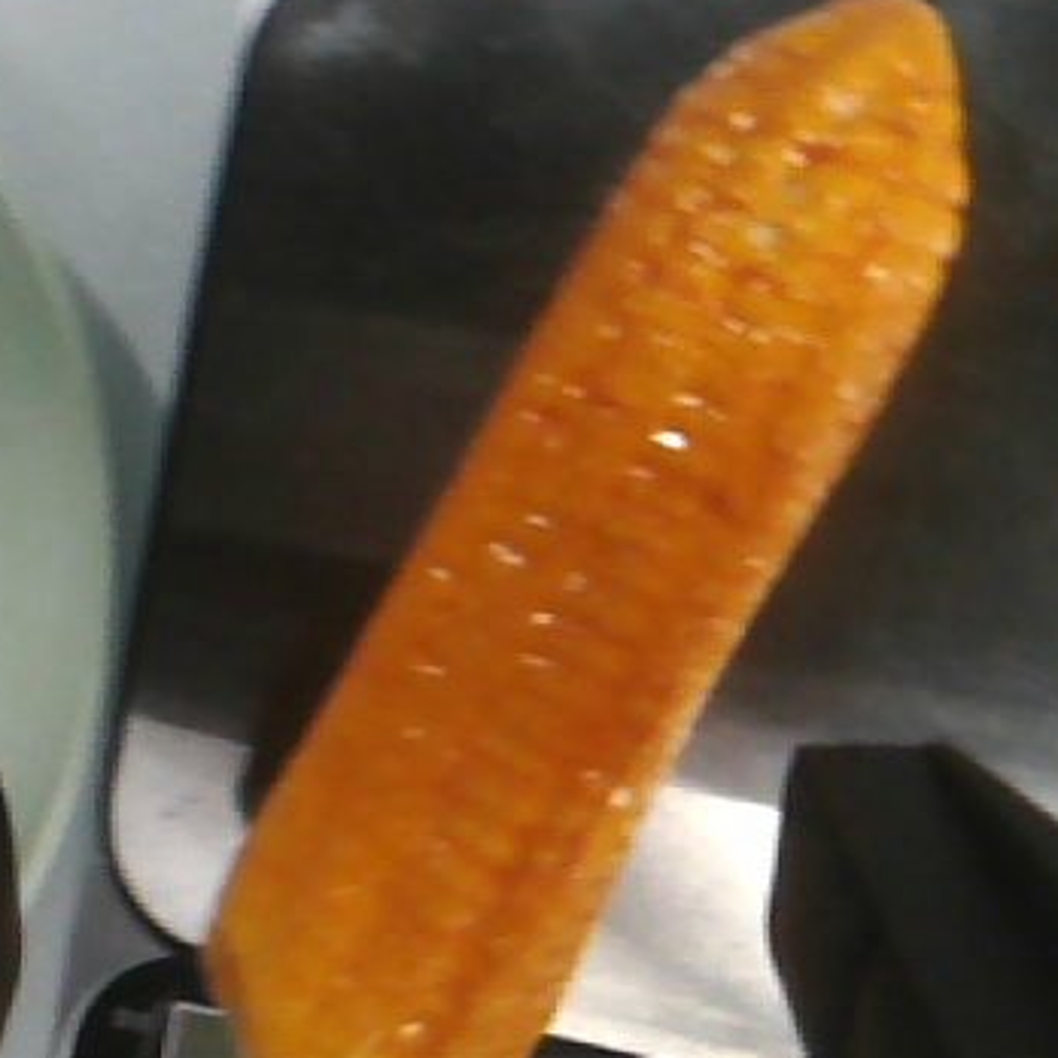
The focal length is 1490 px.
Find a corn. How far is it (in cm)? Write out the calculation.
Pixel: (703, 375)
Edge pixels: (452, 480), (741, 636)
Span in pixels = sqrt((741 - 452)^2 + (636 - 480)^2) = 328 px
Real span: about 3.4 cm
Depth = focal length * real span / span in pixels = 1490 * 3.4 / 328 = 15.4 cm
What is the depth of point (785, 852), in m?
0.11
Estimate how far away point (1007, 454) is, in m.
0.18
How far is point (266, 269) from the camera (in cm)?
19.8
